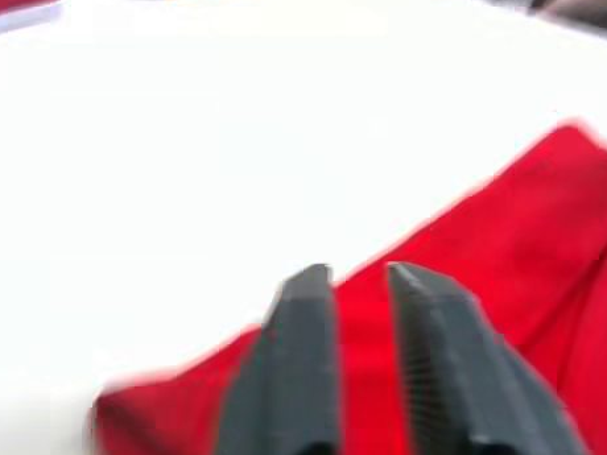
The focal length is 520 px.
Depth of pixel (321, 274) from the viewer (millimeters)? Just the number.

93

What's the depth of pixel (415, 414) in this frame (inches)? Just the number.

3.0

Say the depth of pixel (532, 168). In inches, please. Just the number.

14.3

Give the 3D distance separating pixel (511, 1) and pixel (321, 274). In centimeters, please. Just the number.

109.6

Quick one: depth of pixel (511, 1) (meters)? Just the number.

1.009

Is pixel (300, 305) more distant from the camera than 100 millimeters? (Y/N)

N

